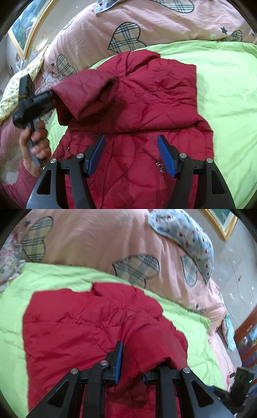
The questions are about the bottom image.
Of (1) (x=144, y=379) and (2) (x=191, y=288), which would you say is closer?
(1) (x=144, y=379)

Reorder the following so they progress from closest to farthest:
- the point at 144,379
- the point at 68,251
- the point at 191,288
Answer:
the point at 144,379
the point at 68,251
the point at 191,288

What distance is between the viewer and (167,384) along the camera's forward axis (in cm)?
4.9

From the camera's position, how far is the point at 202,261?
40.6 cm

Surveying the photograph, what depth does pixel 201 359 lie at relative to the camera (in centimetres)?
41.3

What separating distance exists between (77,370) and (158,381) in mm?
60

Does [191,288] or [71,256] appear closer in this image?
[71,256]

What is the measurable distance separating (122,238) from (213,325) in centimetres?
101.8

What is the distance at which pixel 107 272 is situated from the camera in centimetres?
38.1

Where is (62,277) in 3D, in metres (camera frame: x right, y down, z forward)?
(-0.224, -0.135, 0.268)

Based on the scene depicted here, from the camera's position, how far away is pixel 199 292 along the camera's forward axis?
22.11 inches

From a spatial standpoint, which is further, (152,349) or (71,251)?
(71,251)

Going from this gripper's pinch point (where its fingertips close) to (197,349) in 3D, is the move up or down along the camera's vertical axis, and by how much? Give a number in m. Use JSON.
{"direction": "down", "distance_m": 0.152}

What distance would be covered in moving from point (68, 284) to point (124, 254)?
22.5 centimetres

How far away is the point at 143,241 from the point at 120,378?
370 mm

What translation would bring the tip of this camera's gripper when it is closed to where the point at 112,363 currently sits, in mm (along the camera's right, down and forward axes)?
(-12, 3, -58)

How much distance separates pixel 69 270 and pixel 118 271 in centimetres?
19.4

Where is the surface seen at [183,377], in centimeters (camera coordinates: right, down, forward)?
(3.9, 4.3, 5.3)

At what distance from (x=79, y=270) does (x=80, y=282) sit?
0.052m

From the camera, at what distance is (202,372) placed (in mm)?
357

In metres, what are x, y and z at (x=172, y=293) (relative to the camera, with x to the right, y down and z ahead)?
(0.237, -0.120, 0.488)

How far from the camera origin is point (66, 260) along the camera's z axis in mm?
282

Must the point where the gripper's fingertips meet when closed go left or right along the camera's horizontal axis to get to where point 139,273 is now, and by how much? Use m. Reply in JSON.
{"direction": "right", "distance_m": 0.042}

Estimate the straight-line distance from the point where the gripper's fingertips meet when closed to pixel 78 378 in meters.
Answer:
0.084

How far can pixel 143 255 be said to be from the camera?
0.304m

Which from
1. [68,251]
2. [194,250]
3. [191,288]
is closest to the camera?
[68,251]

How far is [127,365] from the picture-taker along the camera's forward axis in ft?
0.257
